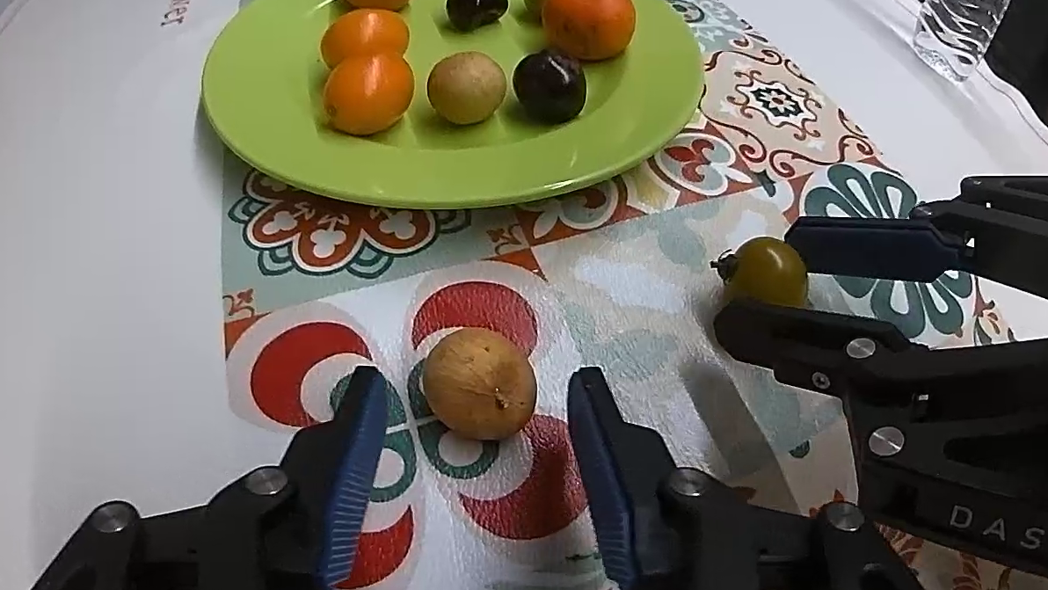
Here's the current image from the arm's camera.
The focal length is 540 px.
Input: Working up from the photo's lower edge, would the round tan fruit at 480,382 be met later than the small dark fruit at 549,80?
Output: no
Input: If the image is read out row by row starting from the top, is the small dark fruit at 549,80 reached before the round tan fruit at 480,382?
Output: yes
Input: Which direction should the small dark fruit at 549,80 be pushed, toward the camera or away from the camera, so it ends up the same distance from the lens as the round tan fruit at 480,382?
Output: toward the camera
